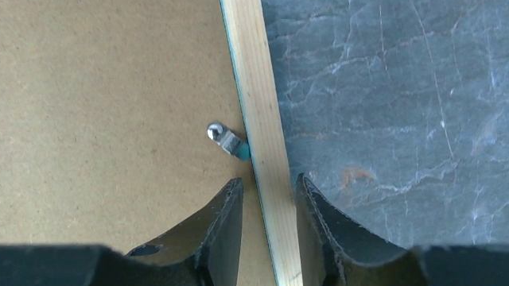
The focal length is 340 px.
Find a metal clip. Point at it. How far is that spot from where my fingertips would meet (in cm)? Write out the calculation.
Where the fingertips would meet: pixel (268, 184), depth ≈ 15.0 cm
Metal clip: pixel (219, 133), depth ≈ 15.6 cm
Forward = object depth − fingertip depth = 15.6 − 15.0 = 0.6 cm
Right of the fingertips ≈ -2.3 cm
Down from the fingertips ≈ -2.3 cm
Distance = √(forward² + right² + down²) = √(0.6² + (-2.3)² + (-2.3)²) = 3.3 cm
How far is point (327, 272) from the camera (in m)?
0.062
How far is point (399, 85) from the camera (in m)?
0.168
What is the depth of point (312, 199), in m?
0.113
